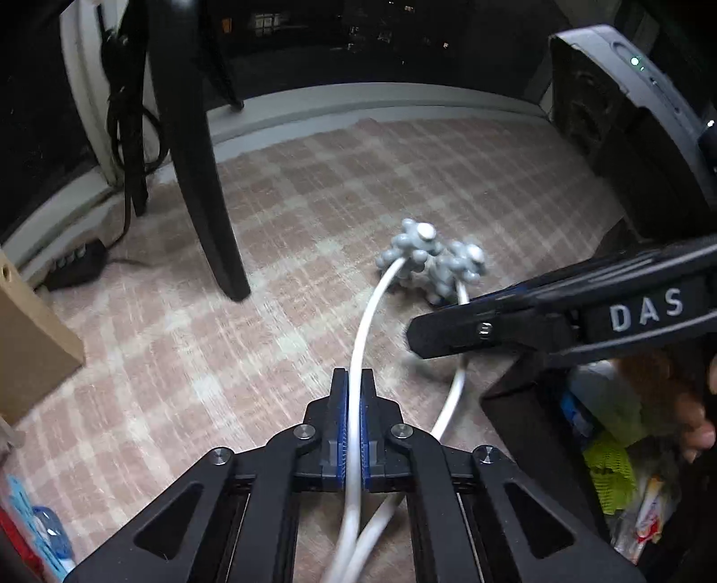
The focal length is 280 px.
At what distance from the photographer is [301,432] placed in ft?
0.25

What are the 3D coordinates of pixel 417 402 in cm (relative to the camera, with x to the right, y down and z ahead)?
(3.0, 4.7, 12.4)

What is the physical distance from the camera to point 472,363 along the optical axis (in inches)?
5.39

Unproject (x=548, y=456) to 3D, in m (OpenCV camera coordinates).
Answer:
(0.094, 0.074, 0.093)

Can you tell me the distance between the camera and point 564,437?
0.08 m

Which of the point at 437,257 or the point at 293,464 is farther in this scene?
the point at 437,257

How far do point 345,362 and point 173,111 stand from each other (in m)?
0.13

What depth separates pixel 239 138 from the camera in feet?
0.60

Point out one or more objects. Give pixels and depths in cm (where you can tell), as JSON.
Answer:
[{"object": "power strip", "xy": [76, 267]}, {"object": "black chair leg", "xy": [202, 180], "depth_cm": 9.5}, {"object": "dark appliance", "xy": [628, 135]}, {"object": "pink-and-cream checked rug", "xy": [291, 180], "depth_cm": 17.0}, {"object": "massage roller", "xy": [430, 260], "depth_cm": 13.7}]

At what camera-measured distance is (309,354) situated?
0.409 ft

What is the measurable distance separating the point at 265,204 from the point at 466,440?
0.18 m

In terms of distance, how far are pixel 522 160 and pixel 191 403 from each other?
40.3 cm

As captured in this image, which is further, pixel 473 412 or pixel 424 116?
pixel 424 116

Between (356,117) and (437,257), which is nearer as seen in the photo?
(437,257)

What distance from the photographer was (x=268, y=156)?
0.18m

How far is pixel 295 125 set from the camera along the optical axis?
20.2 cm

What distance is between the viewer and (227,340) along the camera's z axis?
0.12 metres

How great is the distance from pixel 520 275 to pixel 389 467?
0.557ft
